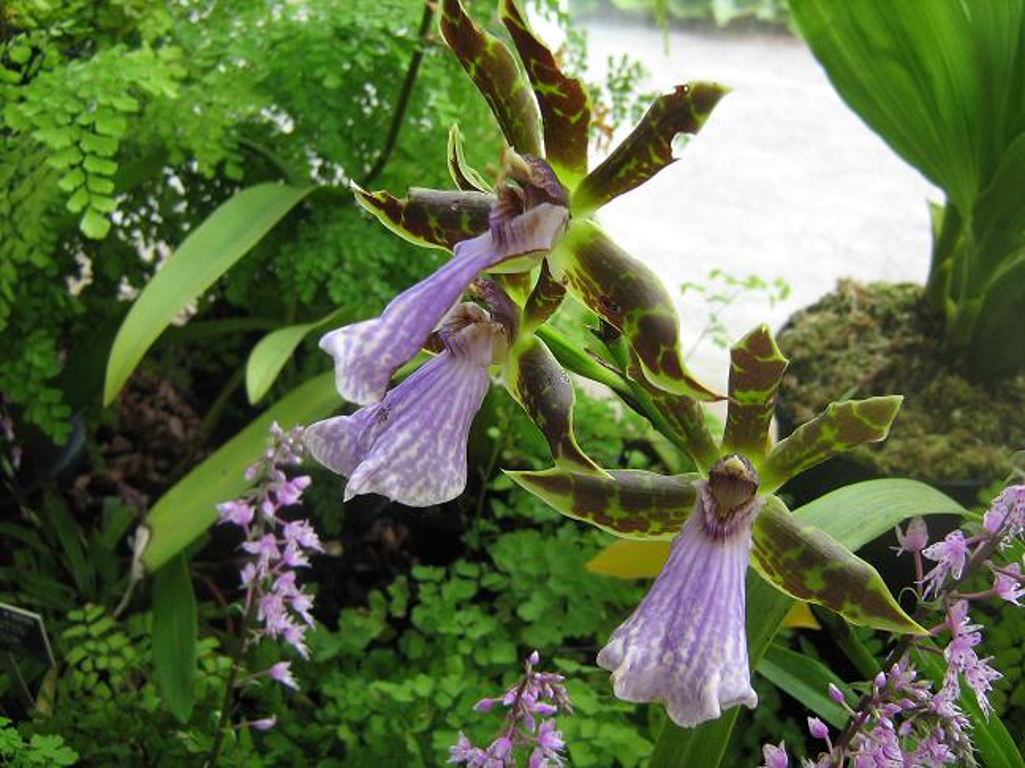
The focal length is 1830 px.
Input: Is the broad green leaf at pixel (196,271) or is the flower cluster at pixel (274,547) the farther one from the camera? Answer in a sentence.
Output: The broad green leaf, it's more distant.
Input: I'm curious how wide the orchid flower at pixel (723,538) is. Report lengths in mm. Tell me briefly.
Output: Looks like 66 mm.
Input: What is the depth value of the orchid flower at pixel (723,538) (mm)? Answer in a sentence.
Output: It's roughly 327 mm from the lens.
